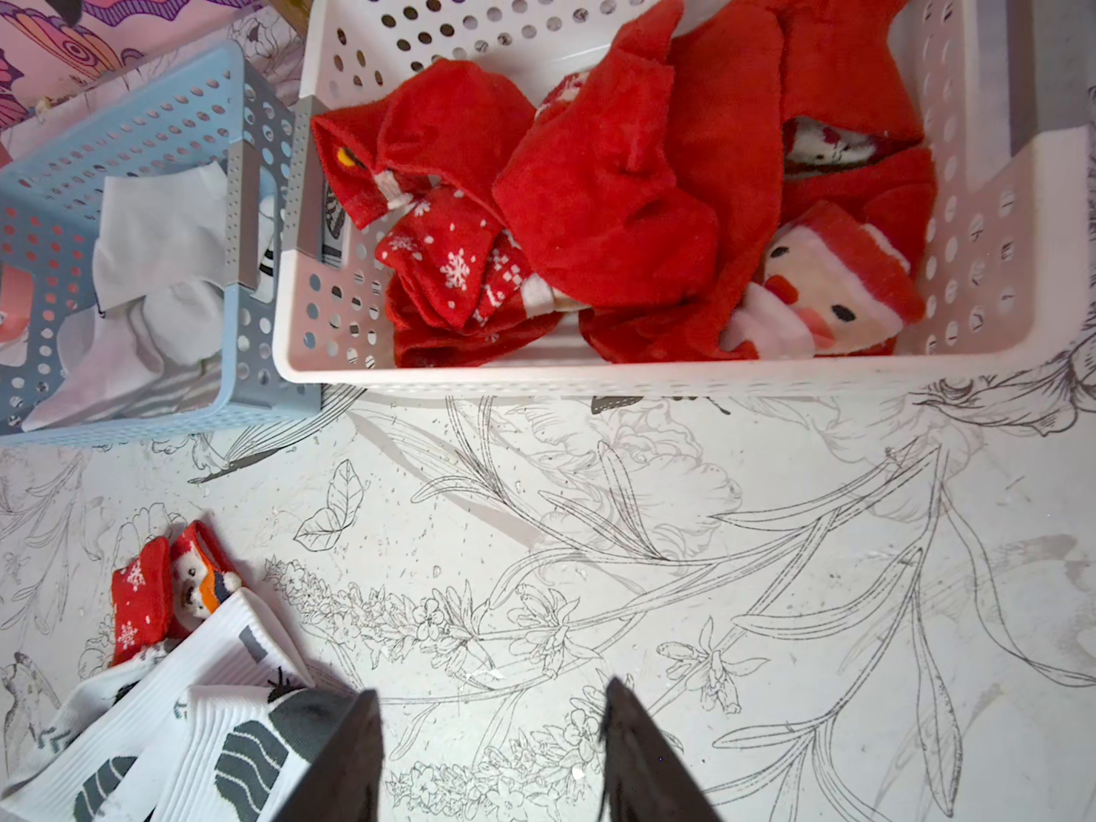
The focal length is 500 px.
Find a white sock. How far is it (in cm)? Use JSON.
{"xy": [240, 649], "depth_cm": 32.6}
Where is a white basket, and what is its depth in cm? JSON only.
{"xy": [1000, 94], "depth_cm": 16.2}
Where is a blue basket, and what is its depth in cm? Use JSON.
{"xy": [211, 112], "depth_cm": 34.0}
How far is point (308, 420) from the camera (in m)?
0.348
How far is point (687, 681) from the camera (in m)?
0.236
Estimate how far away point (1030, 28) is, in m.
0.144
